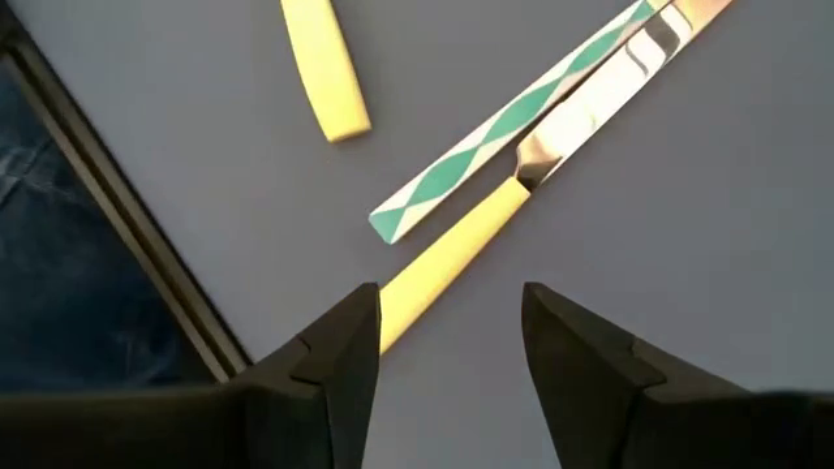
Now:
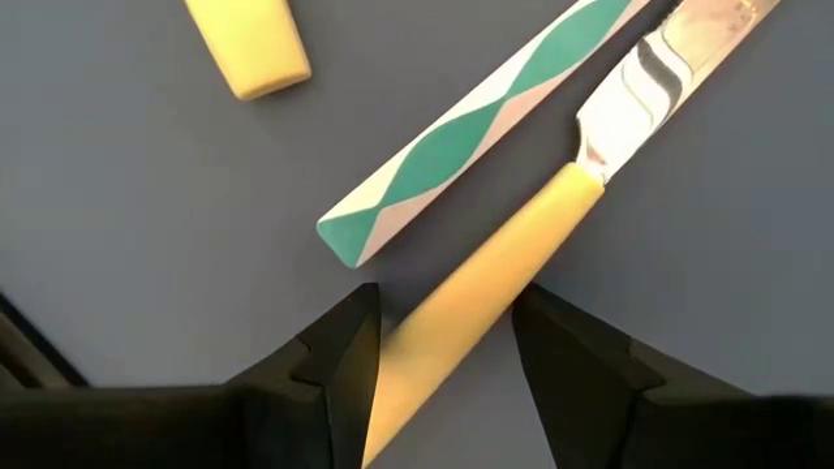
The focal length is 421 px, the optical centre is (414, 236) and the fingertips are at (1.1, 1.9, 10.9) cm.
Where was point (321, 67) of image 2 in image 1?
[376, 123]
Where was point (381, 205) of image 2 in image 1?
[407, 205]
